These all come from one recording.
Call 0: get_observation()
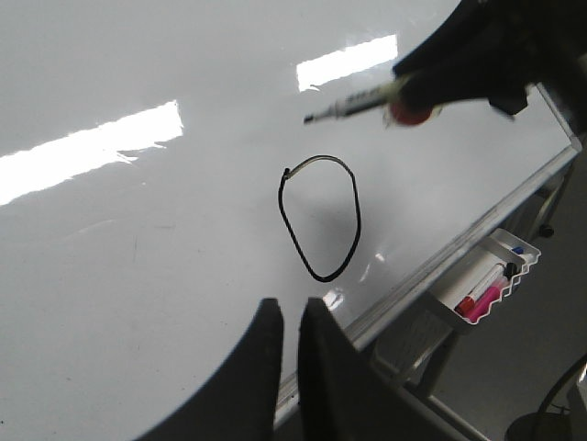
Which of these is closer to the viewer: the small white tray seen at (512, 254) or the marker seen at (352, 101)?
marker
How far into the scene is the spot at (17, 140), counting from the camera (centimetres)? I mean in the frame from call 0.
25.5
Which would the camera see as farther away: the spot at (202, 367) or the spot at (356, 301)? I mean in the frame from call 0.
spot at (356, 301)
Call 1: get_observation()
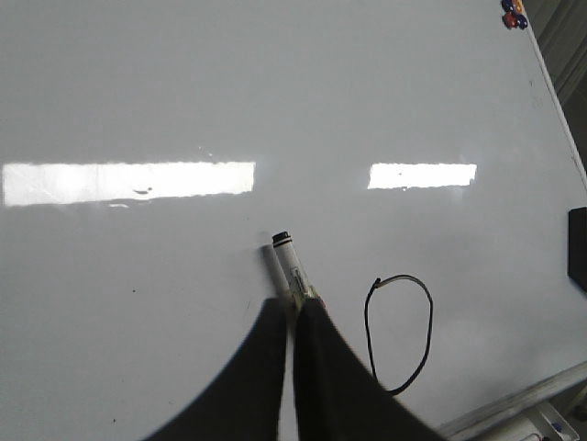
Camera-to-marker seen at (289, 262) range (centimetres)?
34.2
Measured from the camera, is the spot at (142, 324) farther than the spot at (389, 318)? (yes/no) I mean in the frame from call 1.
No.
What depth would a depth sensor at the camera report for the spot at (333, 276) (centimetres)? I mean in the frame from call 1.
37.2
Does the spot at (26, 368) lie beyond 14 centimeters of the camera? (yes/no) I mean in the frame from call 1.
Yes.
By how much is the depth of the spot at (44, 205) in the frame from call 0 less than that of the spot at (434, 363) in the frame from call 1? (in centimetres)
16.8
